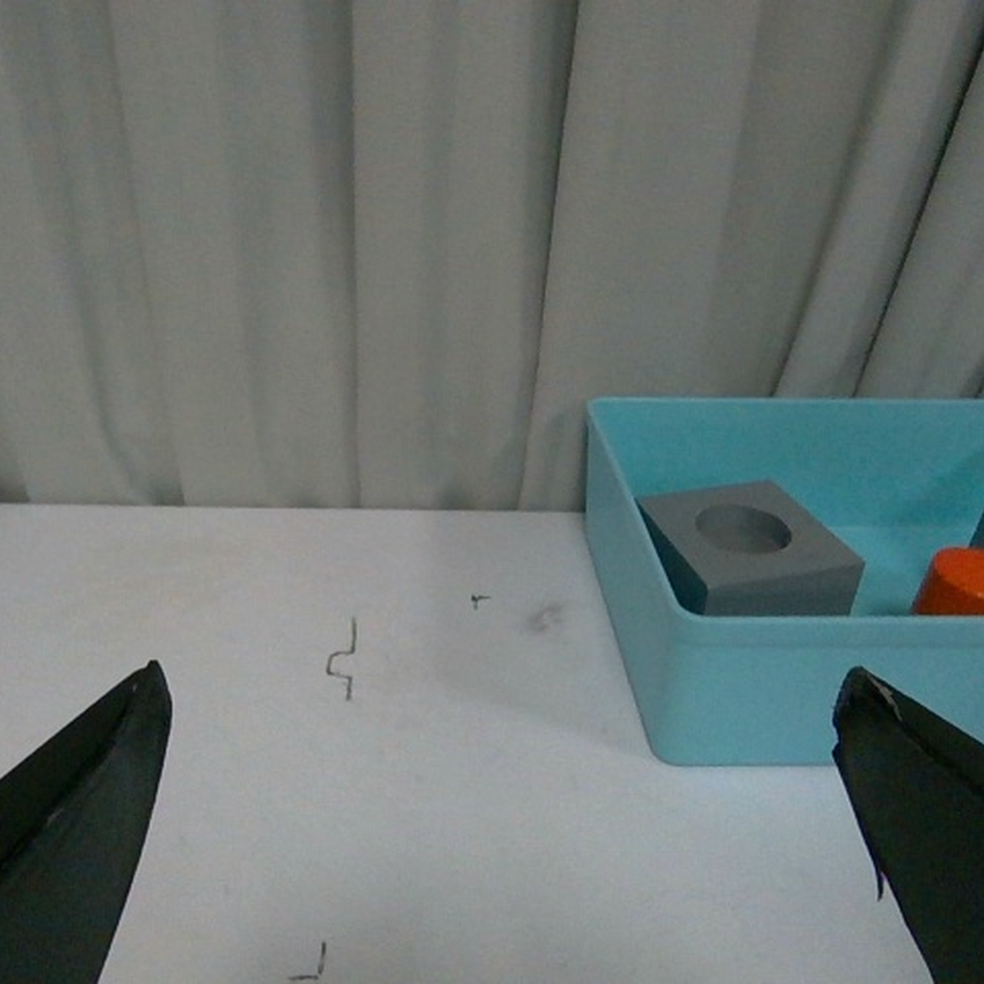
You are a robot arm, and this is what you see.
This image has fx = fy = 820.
**Question:** The square-recess cube seen at (743, 552), left or right of the fingertips, and how much (inches)?
**Answer:** 6.9 right

**Question:** Determine whether the orange cylinder is positioned to the right of the gripper in the frame. Yes or no?
**Answer:** Yes

**Question:** How far to go forward till I'm level with the orange cylinder (inches)? Leave out the unit.
**Answer:** 10.3

